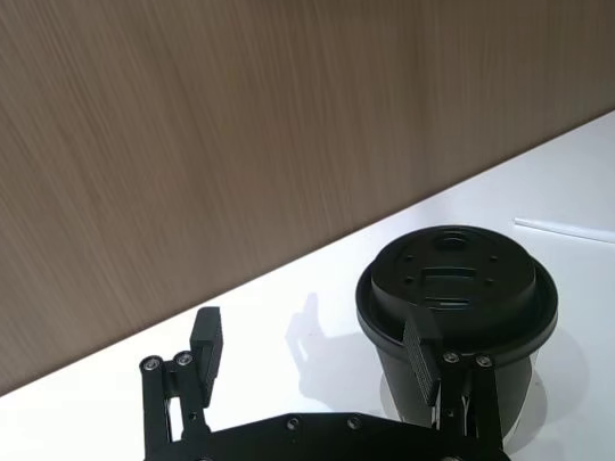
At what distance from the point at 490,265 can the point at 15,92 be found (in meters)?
0.293

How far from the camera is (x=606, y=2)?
0.496m

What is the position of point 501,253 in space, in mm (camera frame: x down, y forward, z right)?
(10, 201, 87)

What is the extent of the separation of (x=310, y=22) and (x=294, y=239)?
0.187m

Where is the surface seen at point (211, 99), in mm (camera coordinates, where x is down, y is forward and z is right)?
(-98, 335, -72)

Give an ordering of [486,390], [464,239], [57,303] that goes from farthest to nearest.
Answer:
[57,303]
[464,239]
[486,390]

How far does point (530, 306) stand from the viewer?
18.2 centimetres

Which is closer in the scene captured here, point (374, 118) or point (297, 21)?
point (297, 21)

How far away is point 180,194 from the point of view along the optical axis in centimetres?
35.2

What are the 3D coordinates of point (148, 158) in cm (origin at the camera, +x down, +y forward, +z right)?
(-5.3, 32.9, -11.8)

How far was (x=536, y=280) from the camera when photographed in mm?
197

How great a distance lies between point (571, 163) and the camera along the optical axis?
1.591 feet

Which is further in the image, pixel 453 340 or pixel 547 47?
pixel 547 47

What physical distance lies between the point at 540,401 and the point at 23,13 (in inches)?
14.86

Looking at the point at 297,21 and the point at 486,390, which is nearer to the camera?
the point at 486,390

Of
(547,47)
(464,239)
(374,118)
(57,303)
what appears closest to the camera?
(464,239)

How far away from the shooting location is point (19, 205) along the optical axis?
301mm

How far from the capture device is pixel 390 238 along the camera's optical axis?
422mm

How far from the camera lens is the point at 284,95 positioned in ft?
1.182

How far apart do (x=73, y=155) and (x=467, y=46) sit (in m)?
0.360

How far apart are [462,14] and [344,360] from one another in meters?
0.327

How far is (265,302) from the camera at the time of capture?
1.244 ft

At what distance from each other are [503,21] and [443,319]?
37.7cm
